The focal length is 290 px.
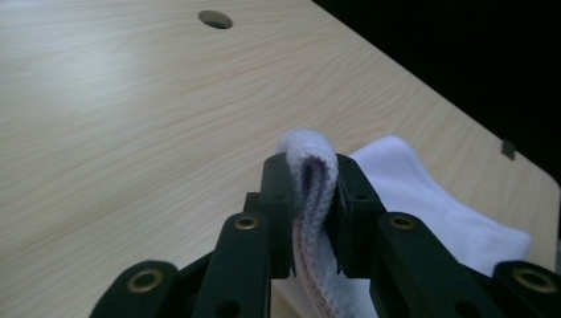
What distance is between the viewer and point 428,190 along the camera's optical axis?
0.973 feet

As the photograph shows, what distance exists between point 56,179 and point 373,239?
229mm

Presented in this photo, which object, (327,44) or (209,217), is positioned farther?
(327,44)

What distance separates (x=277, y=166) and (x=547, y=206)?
1.527ft

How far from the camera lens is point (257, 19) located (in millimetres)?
452

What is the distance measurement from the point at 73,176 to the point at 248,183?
0.133 meters

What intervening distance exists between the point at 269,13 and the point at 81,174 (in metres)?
0.386

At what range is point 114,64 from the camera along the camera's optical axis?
0.969ft

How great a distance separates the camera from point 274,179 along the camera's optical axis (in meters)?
0.088

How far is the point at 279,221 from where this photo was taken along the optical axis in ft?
0.254

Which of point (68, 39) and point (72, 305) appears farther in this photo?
point (68, 39)

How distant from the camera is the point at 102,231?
196mm

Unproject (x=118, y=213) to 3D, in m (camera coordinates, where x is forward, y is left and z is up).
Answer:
(0.206, 0.117, -0.039)

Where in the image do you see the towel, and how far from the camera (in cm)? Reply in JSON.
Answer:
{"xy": [311, 164], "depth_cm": 9.4}

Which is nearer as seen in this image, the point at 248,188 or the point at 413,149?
the point at 248,188

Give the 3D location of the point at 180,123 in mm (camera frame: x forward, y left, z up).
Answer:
(275, 96, 34)

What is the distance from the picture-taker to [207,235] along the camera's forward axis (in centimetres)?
21.7

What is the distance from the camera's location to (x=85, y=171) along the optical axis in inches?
8.54
